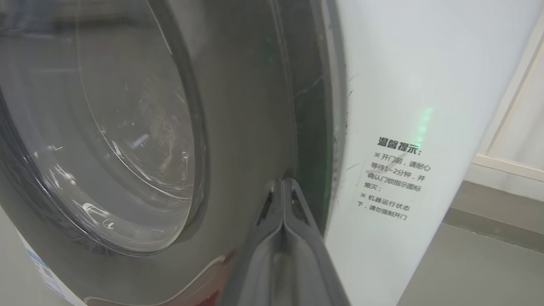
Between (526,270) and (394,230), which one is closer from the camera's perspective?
(394,230)

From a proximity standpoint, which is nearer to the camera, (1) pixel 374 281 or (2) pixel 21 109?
(1) pixel 374 281

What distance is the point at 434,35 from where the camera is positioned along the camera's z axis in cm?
10.8

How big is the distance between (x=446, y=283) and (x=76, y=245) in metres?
0.78

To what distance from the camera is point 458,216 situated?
844mm

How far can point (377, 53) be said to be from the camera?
0.413 ft

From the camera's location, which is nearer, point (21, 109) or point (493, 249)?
point (21, 109)

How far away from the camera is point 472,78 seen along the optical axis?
0.11 meters

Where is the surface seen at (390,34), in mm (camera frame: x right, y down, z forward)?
(55, -55, 119)

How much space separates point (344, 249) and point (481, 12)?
14.6 cm

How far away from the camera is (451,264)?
0.67 meters

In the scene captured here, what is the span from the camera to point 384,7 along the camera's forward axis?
11.7 cm

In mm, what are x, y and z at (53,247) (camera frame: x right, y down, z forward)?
(-261, 112, 289)

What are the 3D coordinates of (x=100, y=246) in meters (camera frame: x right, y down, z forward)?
(-0.191, 0.104, 0.275)

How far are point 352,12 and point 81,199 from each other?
1.103ft

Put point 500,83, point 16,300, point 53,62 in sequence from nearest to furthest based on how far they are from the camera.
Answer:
point 500,83 → point 53,62 → point 16,300

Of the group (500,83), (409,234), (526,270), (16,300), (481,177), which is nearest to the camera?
(500,83)

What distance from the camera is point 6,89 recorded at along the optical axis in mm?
263

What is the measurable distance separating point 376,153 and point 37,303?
0.69 m

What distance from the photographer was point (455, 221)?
848mm

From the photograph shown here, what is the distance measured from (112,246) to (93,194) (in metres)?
0.07

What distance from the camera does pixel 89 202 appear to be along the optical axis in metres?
0.29

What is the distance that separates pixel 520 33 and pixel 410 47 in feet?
0.13
